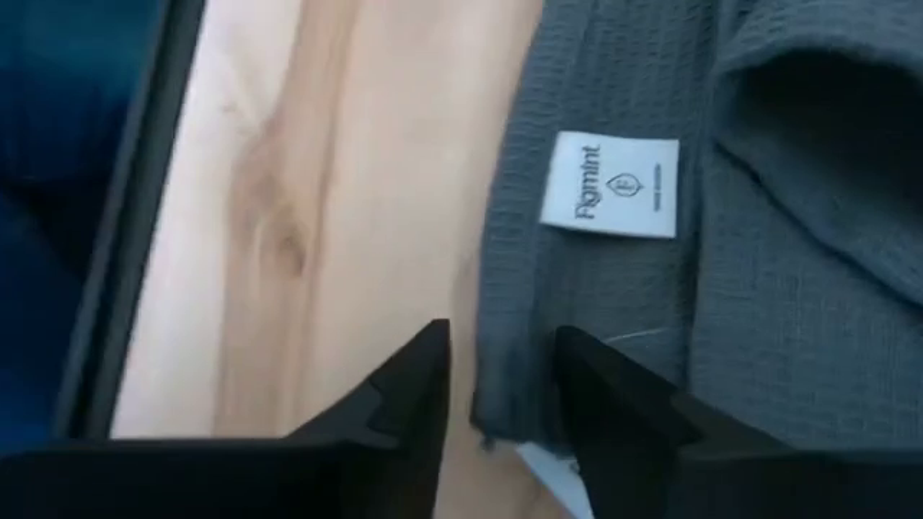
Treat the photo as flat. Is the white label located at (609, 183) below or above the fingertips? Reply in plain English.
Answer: In the photo, the white label located at (609, 183) is above the fingertips.
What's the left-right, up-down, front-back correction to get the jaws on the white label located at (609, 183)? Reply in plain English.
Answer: The hand-frame displacement from the fingertips to the white label located at (609, 183) is 2.7 cm right, 3.2 cm up and 2.3 cm forward.
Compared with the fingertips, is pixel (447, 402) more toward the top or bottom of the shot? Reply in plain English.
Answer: Pixel (447, 402) is closer to the bottom edge than the fingertips.
